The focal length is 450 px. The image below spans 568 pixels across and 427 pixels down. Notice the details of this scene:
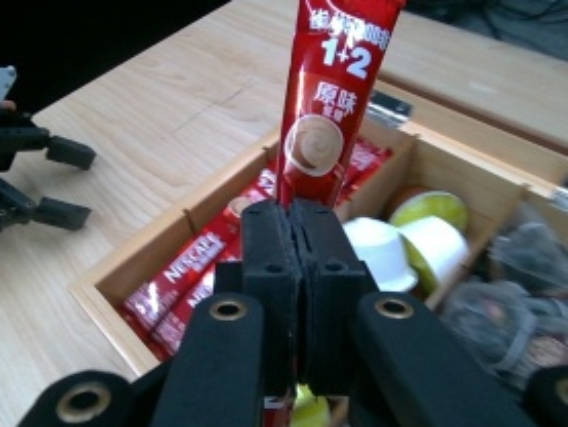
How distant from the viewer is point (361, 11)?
3.59 inches

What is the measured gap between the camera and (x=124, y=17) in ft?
4.013

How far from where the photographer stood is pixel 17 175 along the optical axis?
1.339 ft

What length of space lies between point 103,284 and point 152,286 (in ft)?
0.097

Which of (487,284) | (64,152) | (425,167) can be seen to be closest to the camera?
(487,284)

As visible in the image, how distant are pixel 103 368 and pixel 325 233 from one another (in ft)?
0.832

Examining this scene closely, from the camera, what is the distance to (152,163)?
1.325ft

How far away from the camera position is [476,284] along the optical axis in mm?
224

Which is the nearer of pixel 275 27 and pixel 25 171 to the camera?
pixel 25 171

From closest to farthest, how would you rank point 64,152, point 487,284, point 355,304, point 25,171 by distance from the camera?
point 355,304, point 487,284, point 64,152, point 25,171

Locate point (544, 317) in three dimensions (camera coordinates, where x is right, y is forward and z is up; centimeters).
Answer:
(12.5, 22.7, -5.0)

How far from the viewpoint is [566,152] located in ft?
0.837

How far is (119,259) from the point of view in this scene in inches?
9.79

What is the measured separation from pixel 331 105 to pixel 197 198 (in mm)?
187

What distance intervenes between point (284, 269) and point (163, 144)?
14.50 inches

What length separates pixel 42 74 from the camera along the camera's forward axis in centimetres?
109.8

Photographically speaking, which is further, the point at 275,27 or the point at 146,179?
the point at 275,27

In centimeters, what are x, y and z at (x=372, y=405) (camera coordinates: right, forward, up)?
(1.4, 7.2, -3.0)

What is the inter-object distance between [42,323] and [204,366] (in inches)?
12.07

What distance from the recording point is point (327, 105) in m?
0.099

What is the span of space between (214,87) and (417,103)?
0.245m

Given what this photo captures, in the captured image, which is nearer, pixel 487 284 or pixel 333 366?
pixel 333 366

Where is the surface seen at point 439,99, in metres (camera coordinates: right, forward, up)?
(0.098, 0.290, 0.073)
